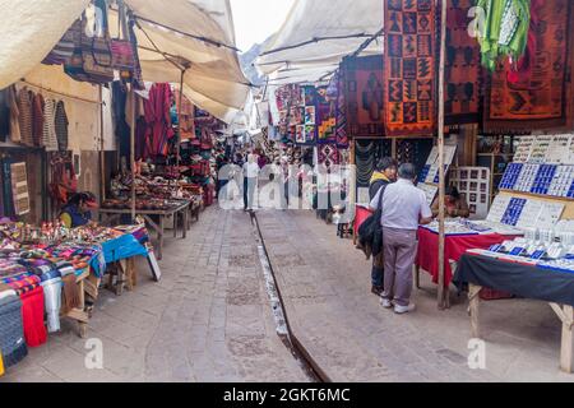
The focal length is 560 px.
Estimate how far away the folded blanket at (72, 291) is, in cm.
489.8
